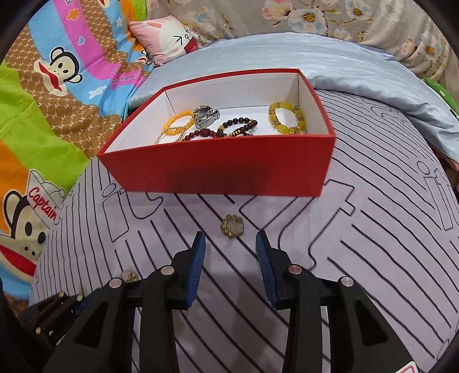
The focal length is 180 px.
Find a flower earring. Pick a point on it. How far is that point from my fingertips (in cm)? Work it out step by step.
Where the fingertips would meet: pixel (231, 242), depth: about 12.9 cm
Flower earring: pixel (232, 225), depth: about 14.1 cm
Ahead = object depth - fingertip depth = 14.1 - 12.9 = 1.2 cm
Right of the fingertips: about 0.1 cm
Down from the fingertips: about -1.1 cm
Straight-line distance = sqrt(ahead^2 + right^2 + down^2) = sqrt(1.2^2 + 0.1^2 + (-1.1)^2) = 1.6 cm
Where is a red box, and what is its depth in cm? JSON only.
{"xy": [217, 174], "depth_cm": 14.5}
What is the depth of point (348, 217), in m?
0.128
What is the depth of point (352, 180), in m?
0.147
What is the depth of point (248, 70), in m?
0.217
